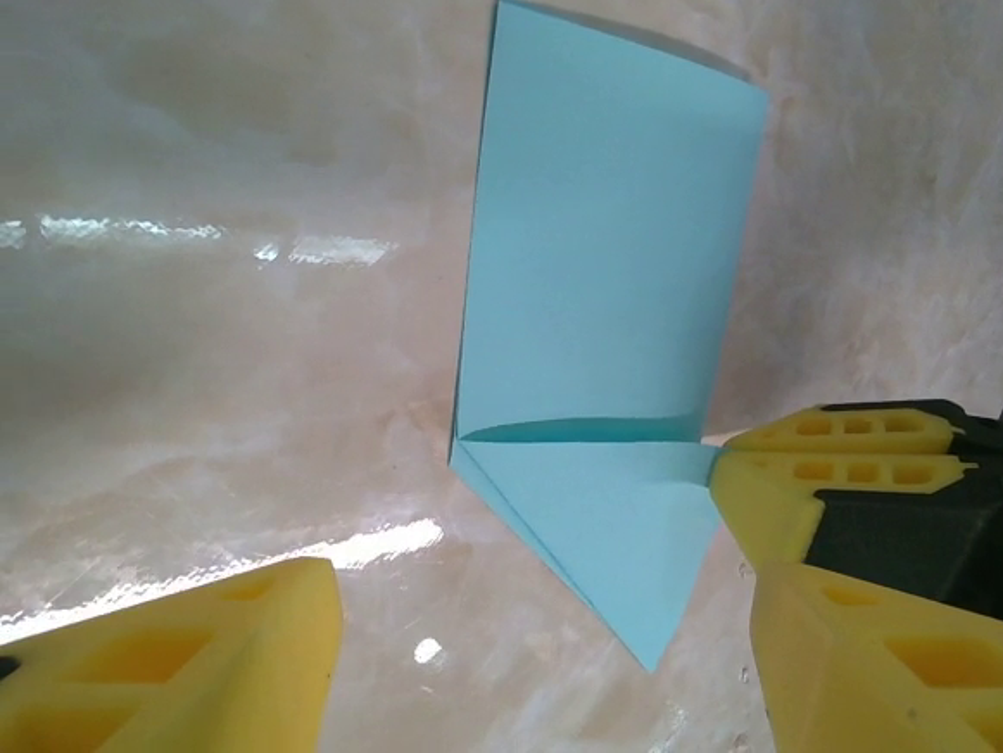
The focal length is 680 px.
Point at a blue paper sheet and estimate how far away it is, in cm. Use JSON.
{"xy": [618, 147], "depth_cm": 16.9}
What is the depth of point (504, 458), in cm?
16.6
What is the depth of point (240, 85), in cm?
10.9
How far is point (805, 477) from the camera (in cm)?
16.3
